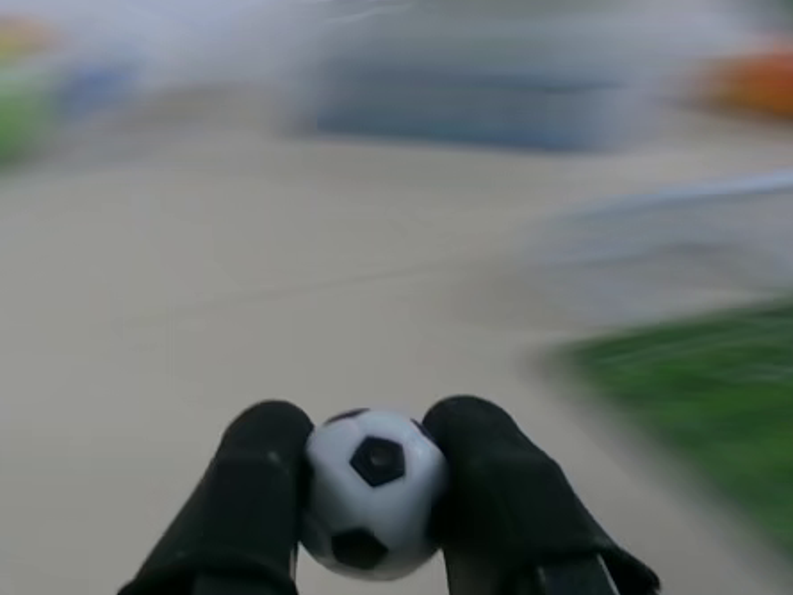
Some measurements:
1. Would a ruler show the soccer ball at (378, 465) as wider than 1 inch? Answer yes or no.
No.
